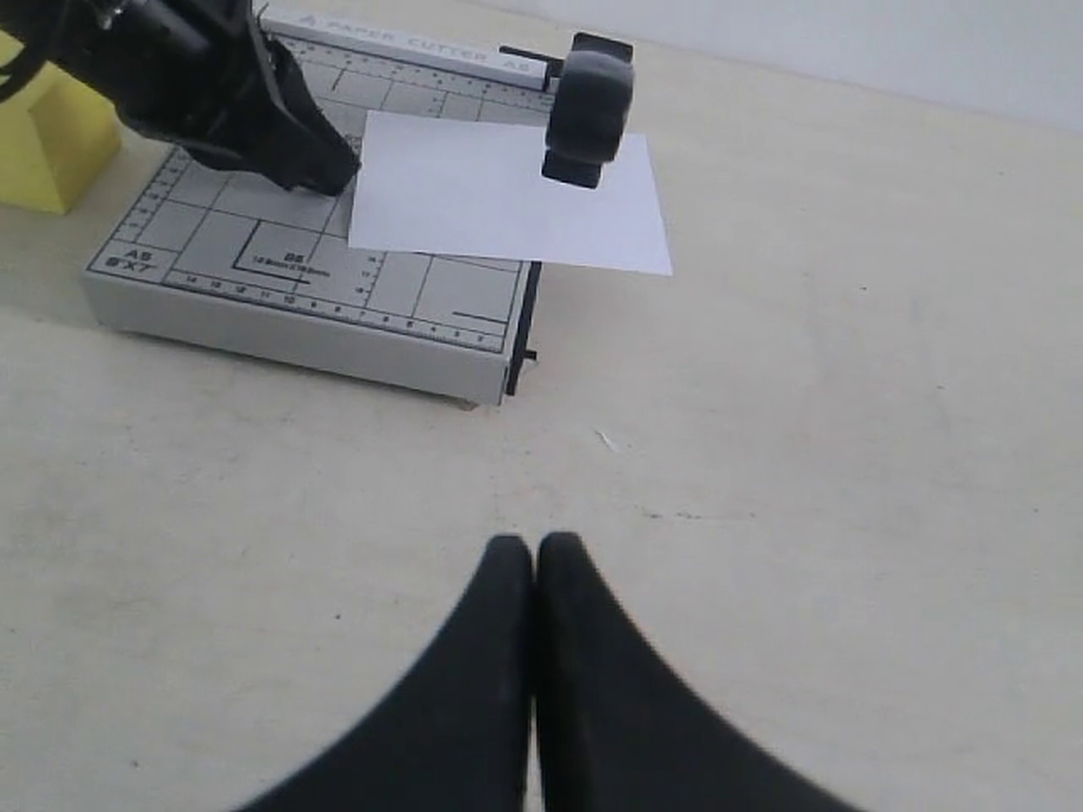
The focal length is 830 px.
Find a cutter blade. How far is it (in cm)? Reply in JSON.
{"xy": [588, 110], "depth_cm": 26.6}
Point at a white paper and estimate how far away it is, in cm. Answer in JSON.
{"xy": [510, 193], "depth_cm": 41.2}
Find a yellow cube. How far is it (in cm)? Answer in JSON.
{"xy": [60, 142], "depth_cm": 39.8}
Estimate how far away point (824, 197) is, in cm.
51.9
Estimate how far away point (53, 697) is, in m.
0.270
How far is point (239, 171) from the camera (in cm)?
37.5
